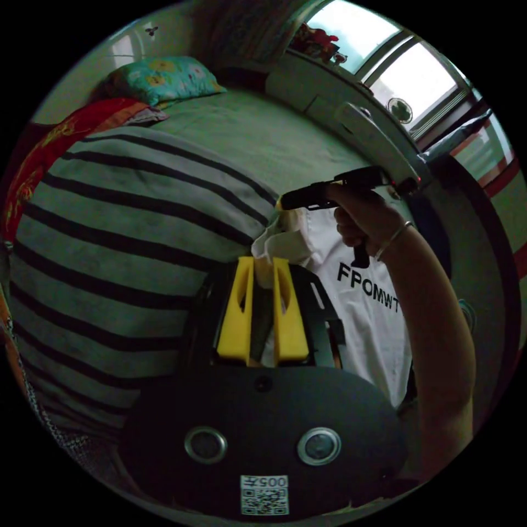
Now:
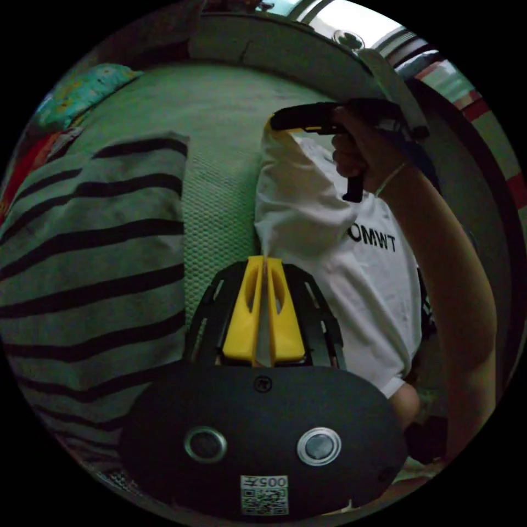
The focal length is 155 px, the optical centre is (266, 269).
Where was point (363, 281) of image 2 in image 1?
[366, 329]
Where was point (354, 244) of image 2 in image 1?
[366, 297]
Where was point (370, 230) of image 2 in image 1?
[380, 289]
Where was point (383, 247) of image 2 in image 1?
[388, 306]
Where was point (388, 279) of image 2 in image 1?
[386, 334]
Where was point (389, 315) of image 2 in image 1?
[382, 365]
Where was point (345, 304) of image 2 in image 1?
[348, 343]
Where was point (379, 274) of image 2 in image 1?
[380, 327]
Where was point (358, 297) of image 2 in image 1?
[359, 341]
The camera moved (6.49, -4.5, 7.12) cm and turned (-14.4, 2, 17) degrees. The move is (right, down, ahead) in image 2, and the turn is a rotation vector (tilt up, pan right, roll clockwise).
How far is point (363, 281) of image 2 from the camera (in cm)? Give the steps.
Match in image 1: (366, 329)
Lens distortion: too large to triangulate
Depth ≈ 34.9 cm
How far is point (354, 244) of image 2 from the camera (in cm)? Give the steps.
Match in image 1: (366, 297)
Lens distortion: too large to triangulate
Depth ≈ 35.5 cm
